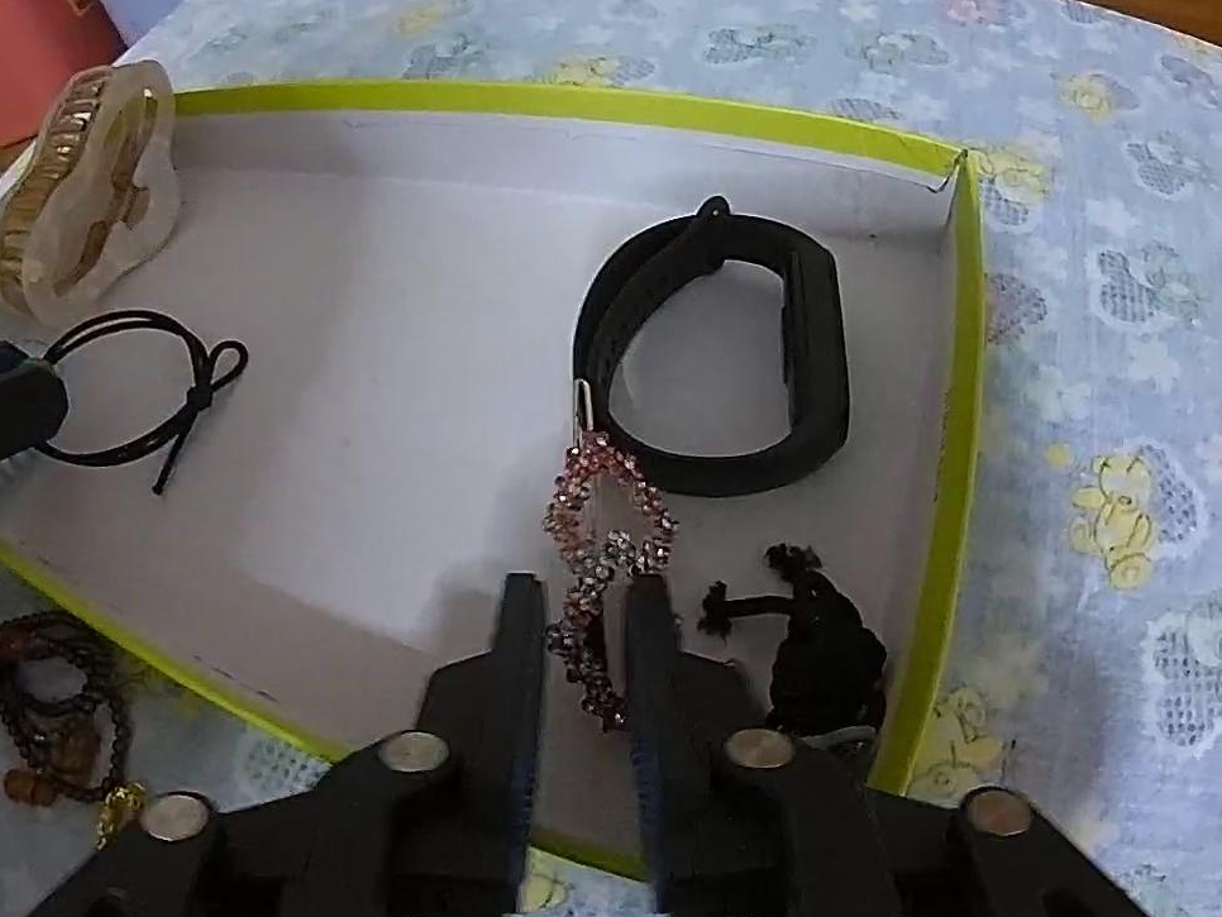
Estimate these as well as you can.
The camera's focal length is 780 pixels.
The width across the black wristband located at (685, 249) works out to 0.05 meters.
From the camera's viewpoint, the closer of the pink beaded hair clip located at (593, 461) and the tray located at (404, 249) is the pink beaded hair clip.
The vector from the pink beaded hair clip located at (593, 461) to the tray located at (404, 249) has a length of 0.10 meters.
